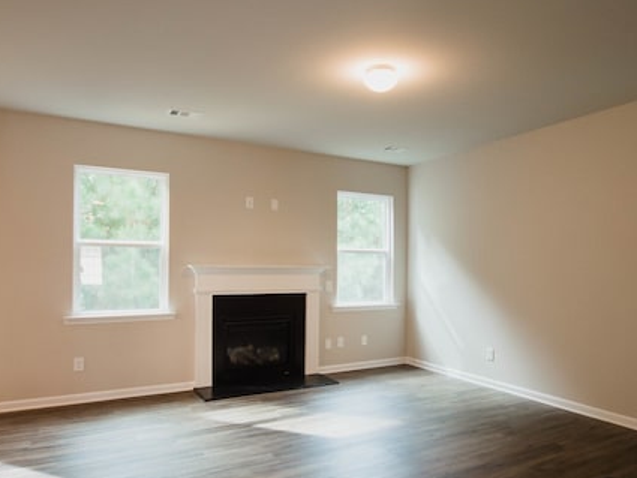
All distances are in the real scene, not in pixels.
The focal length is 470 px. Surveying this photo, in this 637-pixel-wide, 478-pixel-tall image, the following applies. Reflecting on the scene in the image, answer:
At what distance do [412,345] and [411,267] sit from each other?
1.03m

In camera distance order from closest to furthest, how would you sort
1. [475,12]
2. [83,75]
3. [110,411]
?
1. [475,12]
2. [83,75]
3. [110,411]

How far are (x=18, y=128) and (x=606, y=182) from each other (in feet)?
16.8

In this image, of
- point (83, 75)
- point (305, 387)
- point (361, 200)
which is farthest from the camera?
point (361, 200)

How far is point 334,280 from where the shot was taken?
581cm

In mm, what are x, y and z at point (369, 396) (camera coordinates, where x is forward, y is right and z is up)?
(4621, 508, -1564)

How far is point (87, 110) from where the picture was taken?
13.8 ft

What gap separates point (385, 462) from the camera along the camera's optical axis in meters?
3.07

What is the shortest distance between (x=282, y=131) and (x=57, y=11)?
2456mm

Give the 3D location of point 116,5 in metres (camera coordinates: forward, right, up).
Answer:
(2.48, -1.04, 1.20)

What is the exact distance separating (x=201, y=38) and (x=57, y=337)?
308cm

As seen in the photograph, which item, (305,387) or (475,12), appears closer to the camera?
(475,12)

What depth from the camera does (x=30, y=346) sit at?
4232mm

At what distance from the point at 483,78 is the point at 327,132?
70.9 inches

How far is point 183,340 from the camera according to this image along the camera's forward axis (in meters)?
4.86

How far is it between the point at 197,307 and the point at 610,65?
13.4 ft

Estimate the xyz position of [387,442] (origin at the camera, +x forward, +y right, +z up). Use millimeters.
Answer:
(3408, 508, -1499)

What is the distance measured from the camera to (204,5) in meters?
2.48

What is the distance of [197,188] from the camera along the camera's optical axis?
500 centimetres

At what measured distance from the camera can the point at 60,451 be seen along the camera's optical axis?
3228 millimetres

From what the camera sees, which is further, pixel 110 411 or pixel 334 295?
pixel 334 295

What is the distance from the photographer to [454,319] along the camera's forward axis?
18.0 ft

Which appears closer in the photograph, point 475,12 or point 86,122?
point 475,12
